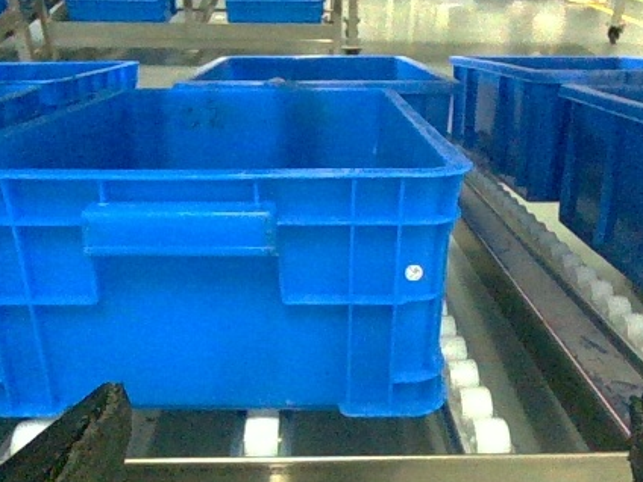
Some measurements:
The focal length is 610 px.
**Question:** For this image, determine the depth of point <442, 281>. Answer in centimetres. Use a full sentence.
**Answer:** The camera's distance to point <442, 281> comes out to 36.3 centimetres.

**Question:** For this image, determine the depth of point <586, 115>. Answer in centimetres. Use a full sentence.
**Answer:** The camera's distance to point <586, 115> comes out to 69.8 centimetres.

**Question:** For this image, determine the depth of point <558, 305>. Answer in centimetres. Use a full sentence.
**Answer:** The camera's distance to point <558, 305> comes out to 51.1 centimetres.

**Question:** For this image, determine the depth of point <149, 367>. Answer in centimetres. Use a full sentence.
**Answer:** The camera's distance to point <149, 367> comes out to 37.2 centimetres.

